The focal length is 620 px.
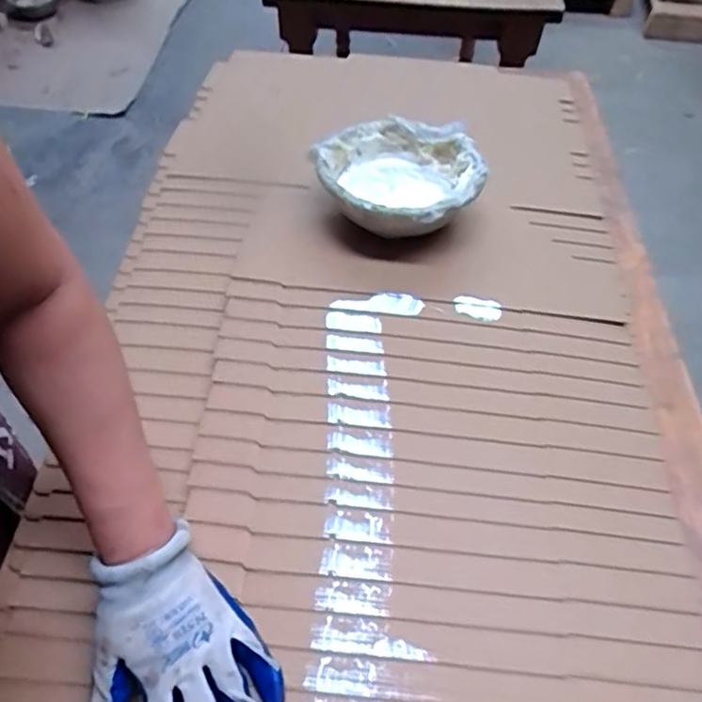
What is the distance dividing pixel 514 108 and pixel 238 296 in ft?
2.222

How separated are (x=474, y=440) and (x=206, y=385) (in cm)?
26.7

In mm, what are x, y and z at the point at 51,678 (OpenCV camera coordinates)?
(-235, 256, 485)

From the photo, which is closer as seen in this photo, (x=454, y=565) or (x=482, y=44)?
(x=454, y=565)

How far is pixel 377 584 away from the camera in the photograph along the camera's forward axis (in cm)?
50.5

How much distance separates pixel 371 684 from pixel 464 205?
49.4cm

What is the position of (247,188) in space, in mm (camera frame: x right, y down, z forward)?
(-136, -214, 816)

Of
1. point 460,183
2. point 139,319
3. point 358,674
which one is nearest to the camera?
point 358,674

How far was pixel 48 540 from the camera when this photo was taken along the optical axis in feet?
1.787

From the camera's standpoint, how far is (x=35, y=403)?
436 mm

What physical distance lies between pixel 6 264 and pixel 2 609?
0.302 metres

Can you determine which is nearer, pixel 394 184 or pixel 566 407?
pixel 566 407

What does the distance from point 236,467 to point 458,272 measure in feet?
1.071

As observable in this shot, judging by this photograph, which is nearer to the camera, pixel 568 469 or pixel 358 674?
pixel 358 674

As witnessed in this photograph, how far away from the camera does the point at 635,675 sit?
0.476 meters

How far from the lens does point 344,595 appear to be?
50.1 cm

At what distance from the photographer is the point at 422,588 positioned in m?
0.503

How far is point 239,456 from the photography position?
1.858ft

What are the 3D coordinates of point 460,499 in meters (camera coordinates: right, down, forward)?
(0.096, 0.130, 0.545)

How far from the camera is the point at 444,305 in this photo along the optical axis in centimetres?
66.7

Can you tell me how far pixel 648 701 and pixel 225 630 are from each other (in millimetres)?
323

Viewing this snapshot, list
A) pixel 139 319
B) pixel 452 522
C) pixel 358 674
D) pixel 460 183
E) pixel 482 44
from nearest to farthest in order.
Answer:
1. pixel 358 674
2. pixel 452 522
3. pixel 139 319
4. pixel 460 183
5. pixel 482 44

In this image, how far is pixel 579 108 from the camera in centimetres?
97.8
